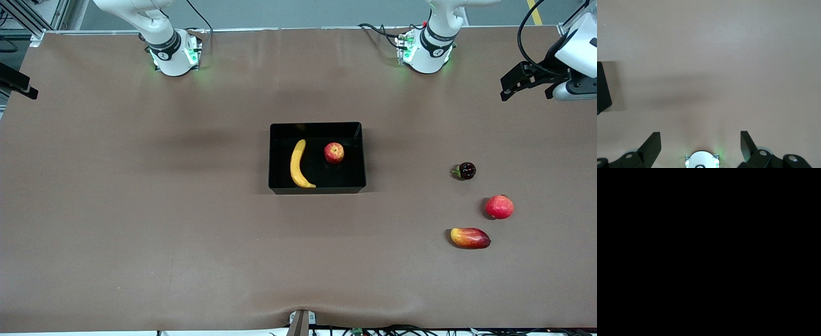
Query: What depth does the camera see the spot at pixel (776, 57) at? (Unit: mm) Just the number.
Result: 624
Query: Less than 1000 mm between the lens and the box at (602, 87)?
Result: Yes
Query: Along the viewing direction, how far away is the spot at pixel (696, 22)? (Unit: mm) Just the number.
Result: 593
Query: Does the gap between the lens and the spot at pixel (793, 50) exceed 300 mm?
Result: Yes
